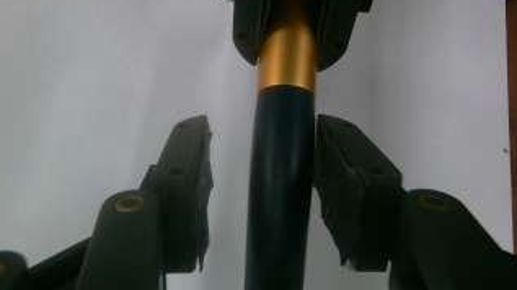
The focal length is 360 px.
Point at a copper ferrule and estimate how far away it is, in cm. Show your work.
Pixel: (289, 52)
Edges: (267, 23), (316, 24)
Apparent size = √((316 − 267)² + (24 − 23)²) = 49 px
Actual size ≈ 1.4 cm
Depth = focal length × actual size / apparent size = 360 × 1.4 / 49 = 10.3 cm
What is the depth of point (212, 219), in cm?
15.3
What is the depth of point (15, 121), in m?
0.157
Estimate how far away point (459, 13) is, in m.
0.198
